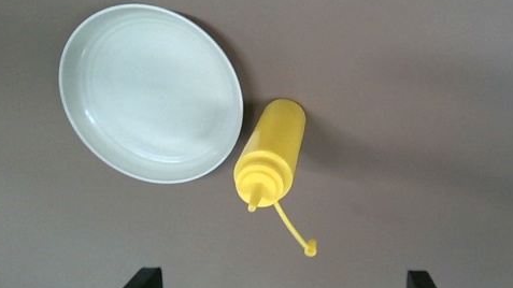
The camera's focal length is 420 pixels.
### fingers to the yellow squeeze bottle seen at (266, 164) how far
162 mm

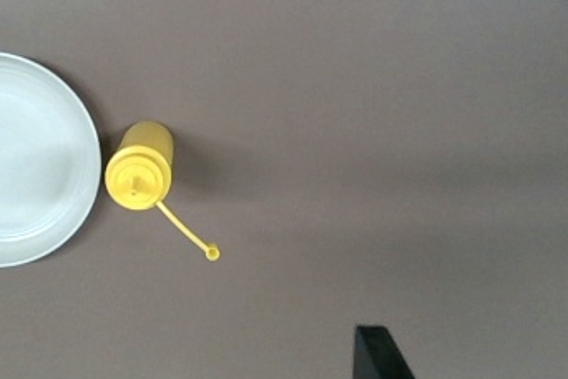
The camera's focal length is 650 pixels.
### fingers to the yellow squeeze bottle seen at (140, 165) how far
297 mm

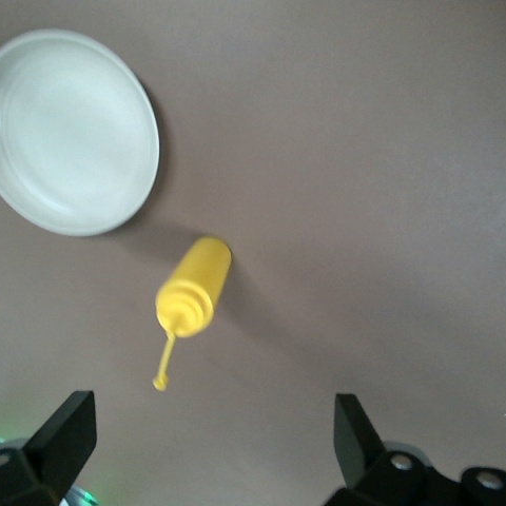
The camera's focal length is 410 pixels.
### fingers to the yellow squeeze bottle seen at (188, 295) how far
171 mm

